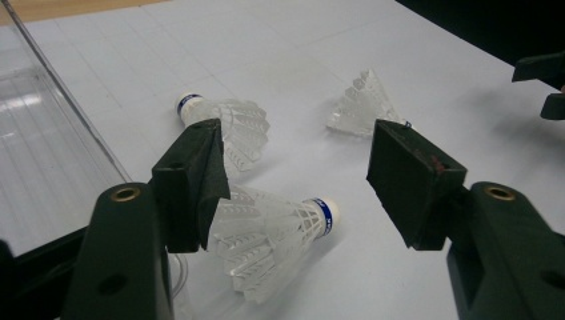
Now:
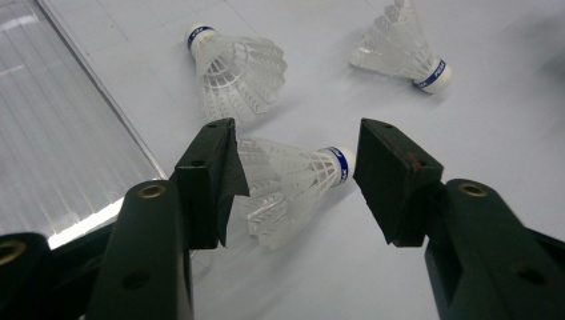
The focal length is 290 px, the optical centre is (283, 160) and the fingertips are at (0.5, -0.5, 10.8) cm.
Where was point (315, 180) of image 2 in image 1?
[300, 226]
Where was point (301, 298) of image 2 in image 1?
out of view
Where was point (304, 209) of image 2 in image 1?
[290, 255]
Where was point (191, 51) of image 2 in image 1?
[180, 115]
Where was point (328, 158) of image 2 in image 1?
[312, 207]
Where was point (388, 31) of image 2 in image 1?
[358, 97]
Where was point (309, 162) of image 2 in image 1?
[294, 209]
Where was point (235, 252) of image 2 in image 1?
[220, 311]
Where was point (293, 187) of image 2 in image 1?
[279, 230]
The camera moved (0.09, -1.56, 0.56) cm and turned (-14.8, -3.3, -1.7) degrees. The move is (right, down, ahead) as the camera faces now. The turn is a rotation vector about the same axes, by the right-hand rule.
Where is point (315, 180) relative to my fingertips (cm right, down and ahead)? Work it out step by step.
Match in image 1: (300, 226)
Lens distortion: small
Corrected for the turn = (300, 226) rotated by (14.8, 3.3, 1.7) degrees = (315, 151)
Disparity in y = 151 - 180 = -29 px
Pixels from centre = 151 - 160 = -9 px
Depth = (focal length * move down - pixels from centre * move ahead) / disparity = (290 * (-1.56) - (-9) * 0.56) / (-29) = (-452.4 - (-5.04)) / (-29) = -447.36 / (-29) = 15.4 cm
Right of the camera = (x - centre x) * depth / focal length = (315 - 283) * 15.4 / 290 = 1.7 cm
Down from the camera = (y - centre y) * depth / focal length = (180 - 160) * 15.4 / 290 = 1.1 cm
Offset = (right, down, depth) - fingertips = (1.7, 1.1, 15.4) - (0.5, -0.5, 10.8) = (1.2, 1.6, 4.6) cm
Would the fingertips close on that exact spot? no
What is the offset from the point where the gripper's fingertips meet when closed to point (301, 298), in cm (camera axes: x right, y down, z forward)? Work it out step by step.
Match in image 1: out of view, so can't triangulate
Depth by eye ~ 16.8 cm
Right of the camera = (x - centre x) * depth / focal length = (301 - 283) * 16.8 / 290 = 1.0 cm
Down from the camera = (y - centre y) * depth / focal length = (298 - 160) * 16.8 / 290 = 8.0 cm
Offset = (right, down, depth) - fingertips = (1.0, 8.0, 16.8) - (0.5, -0.5, 10.8) = (0.5, 8.5, 6.0) cm
Would the fingertips close on that exact spot? no
